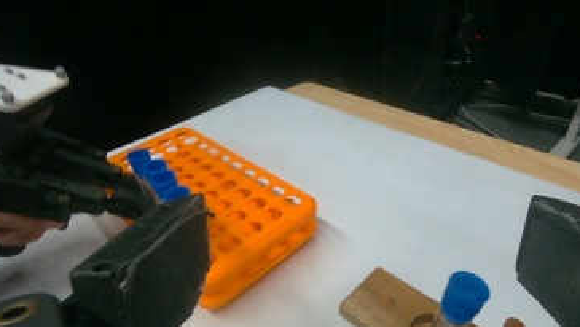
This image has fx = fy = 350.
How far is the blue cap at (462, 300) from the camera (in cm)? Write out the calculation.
Real size ~ 2.1 cm
Opposite edges: (452, 320), (475, 275)
Size in the image = sqrt((475 - 452)**2 + (320 - 275)**2) = 51 px
Distance from the camera = focal length * real size / size in the image = 350 * 2.1 / 51 = 14.4 cm
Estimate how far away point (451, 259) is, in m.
0.307
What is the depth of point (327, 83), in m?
1.666
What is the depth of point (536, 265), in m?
0.080
